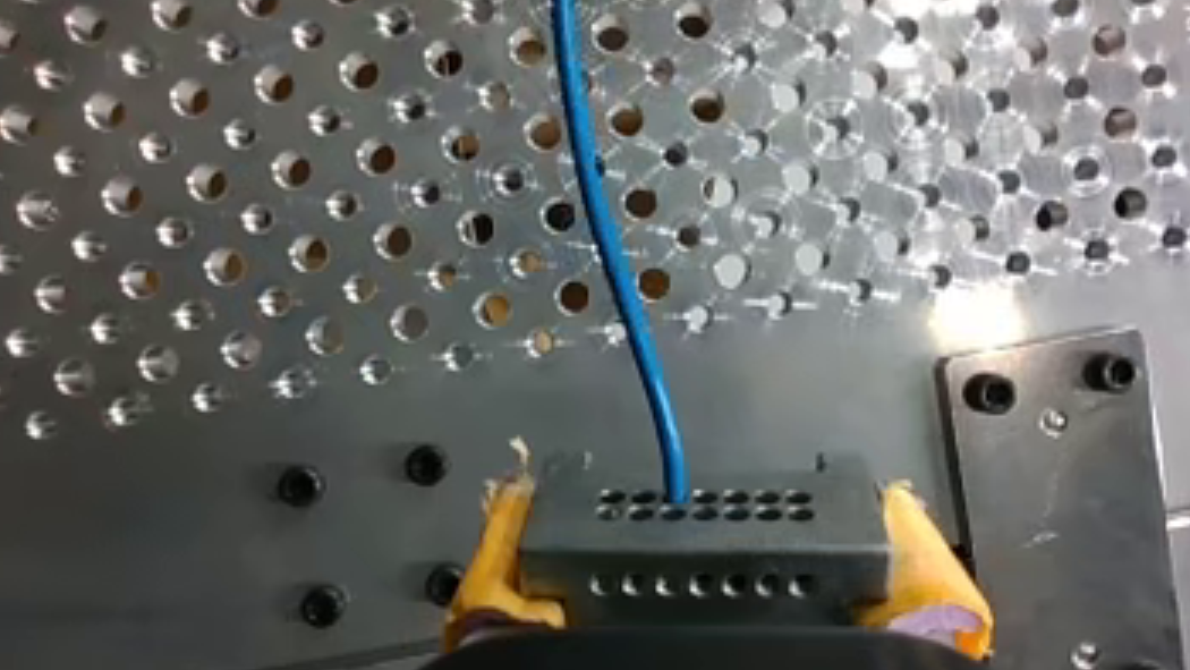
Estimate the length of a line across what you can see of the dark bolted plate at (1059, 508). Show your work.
Actual size: about 5.1 cm
Opposite edges: (965, 547), (1164, 520)
Size in the image = sqrt((1164 - 965)^2 + (547 - 520)^2) = 201 px
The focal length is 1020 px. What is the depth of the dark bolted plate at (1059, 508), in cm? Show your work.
Distance from the camera = focal length * actual size / size in the image = 1020 * 5.1 / 201 = 25.9 cm
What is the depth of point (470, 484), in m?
0.25
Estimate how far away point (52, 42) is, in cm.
23.9
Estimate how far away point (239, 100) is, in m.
0.24
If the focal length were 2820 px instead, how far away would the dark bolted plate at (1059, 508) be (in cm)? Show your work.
Distance from the camera = focal length * actual size / size in the image = 2820 * 5.1 / 201 = 71.6 cm
